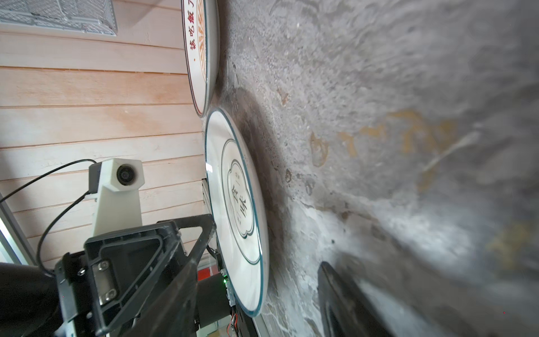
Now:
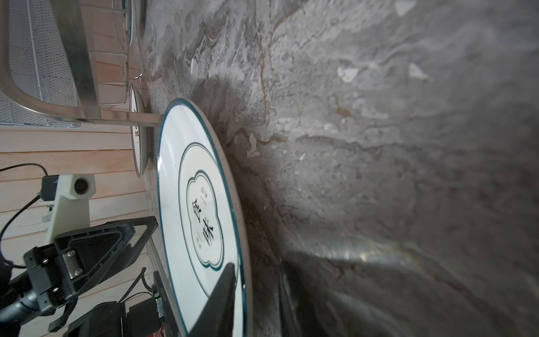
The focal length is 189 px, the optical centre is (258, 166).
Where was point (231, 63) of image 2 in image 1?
out of view
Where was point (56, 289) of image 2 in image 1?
moved
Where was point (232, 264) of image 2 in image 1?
moved
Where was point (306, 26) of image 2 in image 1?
out of view
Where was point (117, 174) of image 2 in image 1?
[168, 108]
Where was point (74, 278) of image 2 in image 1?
moved
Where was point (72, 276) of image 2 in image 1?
moved
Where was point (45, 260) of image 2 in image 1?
moved
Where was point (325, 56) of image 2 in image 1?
out of view
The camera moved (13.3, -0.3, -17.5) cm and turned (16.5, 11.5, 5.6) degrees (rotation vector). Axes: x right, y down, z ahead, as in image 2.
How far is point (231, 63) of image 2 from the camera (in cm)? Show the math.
Same point in image 1: out of view, so can't triangulate
Depth ≈ 12.3 cm
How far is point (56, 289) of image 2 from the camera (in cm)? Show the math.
Same point in image 1: it moved, so can't triangulate
Depth ≈ 19.5 cm
